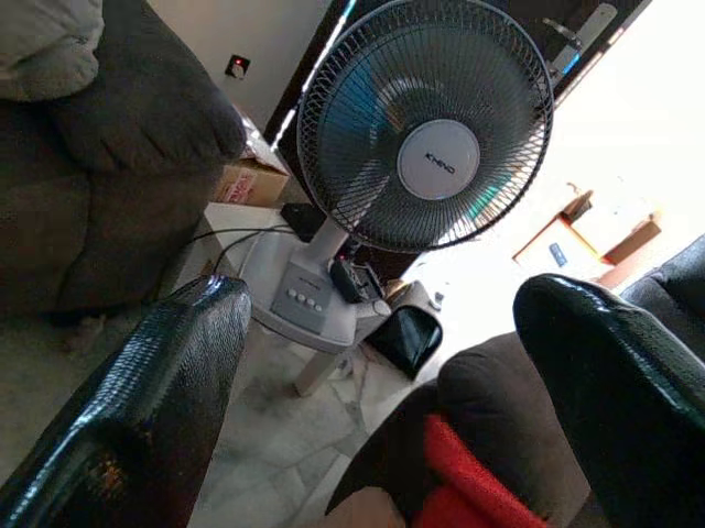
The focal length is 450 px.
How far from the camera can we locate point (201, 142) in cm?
72.9

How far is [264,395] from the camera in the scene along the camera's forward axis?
109.0 cm

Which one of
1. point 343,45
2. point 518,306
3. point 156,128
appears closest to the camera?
point 518,306

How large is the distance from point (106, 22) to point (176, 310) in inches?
34.46

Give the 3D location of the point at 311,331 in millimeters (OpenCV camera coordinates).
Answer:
(-80, 122, 790)

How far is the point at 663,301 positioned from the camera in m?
0.993

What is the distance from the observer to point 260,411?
1.050m

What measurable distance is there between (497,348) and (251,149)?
0.671m

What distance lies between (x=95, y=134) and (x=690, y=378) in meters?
0.737

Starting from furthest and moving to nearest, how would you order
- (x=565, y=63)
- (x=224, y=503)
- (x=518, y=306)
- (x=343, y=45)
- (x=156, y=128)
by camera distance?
1. (x=565, y=63)
2. (x=224, y=503)
3. (x=156, y=128)
4. (x=343, y=45)
5. (x=518, y=306)

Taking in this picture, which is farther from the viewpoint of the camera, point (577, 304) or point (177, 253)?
point (177, 253)

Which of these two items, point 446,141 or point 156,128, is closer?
point 446,141

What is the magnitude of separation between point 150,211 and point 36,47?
296 millimetres

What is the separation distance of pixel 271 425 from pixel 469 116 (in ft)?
2.655

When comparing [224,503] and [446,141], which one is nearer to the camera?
[446,141]

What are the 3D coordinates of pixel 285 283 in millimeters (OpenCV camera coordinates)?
(-129, 37, 815)

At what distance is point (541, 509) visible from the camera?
57.2 cm

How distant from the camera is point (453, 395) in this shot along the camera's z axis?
63.8 cm

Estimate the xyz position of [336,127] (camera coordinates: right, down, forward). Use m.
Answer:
(-0.027, -0.188, 0.611)

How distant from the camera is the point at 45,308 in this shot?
0.842 metres

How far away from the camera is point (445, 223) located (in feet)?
2.282

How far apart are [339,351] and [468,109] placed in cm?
47.4

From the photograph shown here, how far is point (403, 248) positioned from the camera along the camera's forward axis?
71.3cm
